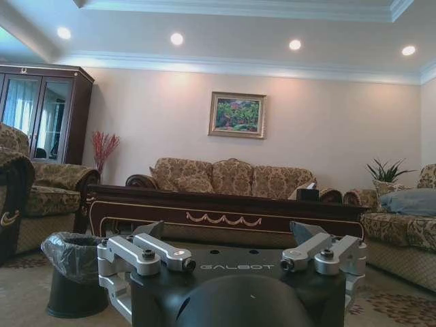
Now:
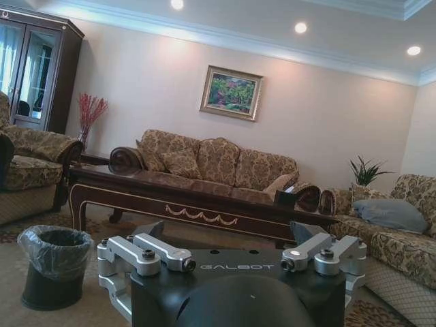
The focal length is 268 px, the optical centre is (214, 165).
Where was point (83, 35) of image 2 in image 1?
[93, 80]
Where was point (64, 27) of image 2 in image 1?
[76, 74]
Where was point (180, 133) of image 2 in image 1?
[192, 158]
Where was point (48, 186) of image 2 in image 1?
[67, 213]
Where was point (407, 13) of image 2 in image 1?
[395, 14]
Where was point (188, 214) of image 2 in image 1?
[210, 220]
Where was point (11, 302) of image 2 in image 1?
[37, 312]
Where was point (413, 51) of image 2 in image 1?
[407, 51]
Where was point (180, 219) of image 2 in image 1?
[202, 226]
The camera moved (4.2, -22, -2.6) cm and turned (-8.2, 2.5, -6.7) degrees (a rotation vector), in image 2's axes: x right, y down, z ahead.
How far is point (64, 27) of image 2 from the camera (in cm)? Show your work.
Match in image 1: (76, 74)
Lens distortion: small
With the camera's turn undone = (76, 74) rotated by (8.2, -2.5, 6.7) degrees = (66, 8)
Shift in y = 8 − 27 = -19 px
Pixels from centre = 8 − 165 = -157 px
Depth = (focal length × move down − pixels from centre × move ahead) / shift = (268 × (-22) − (-157) × (-2.6)) / (-19) = (-5896 − 408.2) / (-19) = -6304.2 / (-19) = 331.8 cm
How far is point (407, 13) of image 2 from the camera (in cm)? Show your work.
Match in image 1: (395, 14)
Lens distortion: small
With the camera's turn undone = (395, 14) rotated by (8.2, -2.5, 6.7) degrees = (413, -11)
Shift in y = -11 − 13 = -24 px
Pixels from centre = -11 − 165 = -176 px
Depth = (focal length × move down − pixels from centre × move ahead) / shift = (268 × (-22) − (-176) × (-2.6)) / (-24) = (-5896 − 457.6) / (-24) = -6353.6 / (-24) = 264.7 cm
